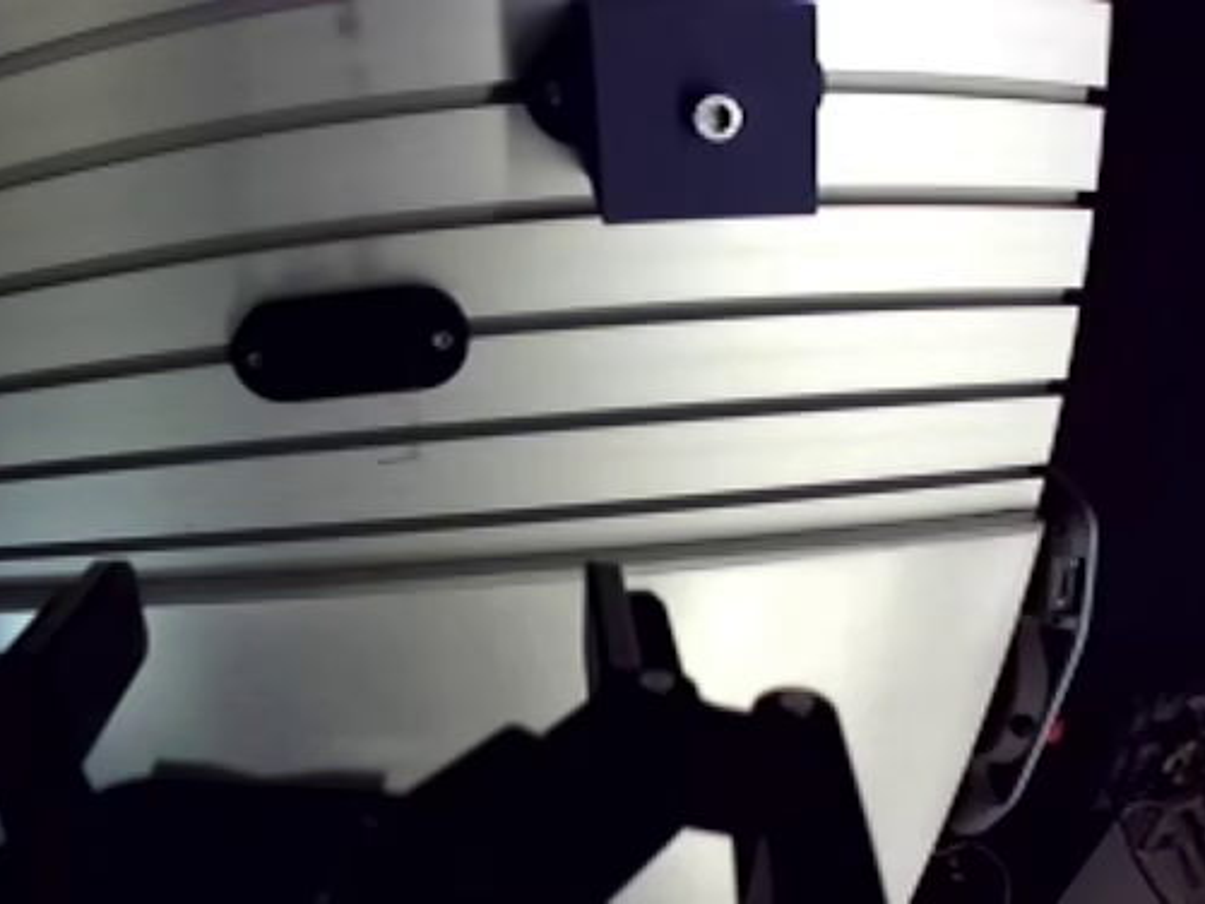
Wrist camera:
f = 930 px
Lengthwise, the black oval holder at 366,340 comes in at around 10.5cm.
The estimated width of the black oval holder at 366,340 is 4.5cm.
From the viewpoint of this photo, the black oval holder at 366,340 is 38.2cm away.
